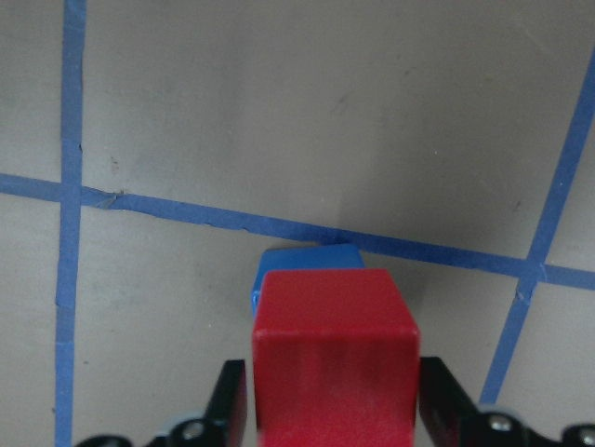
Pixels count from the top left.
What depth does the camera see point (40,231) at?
21.8 cm, roughly.
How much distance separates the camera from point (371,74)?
Estimated at 19.7 cm.
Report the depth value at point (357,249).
Approximately 21.9 cm.
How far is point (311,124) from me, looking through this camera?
Somewhere near 20.3 cm.
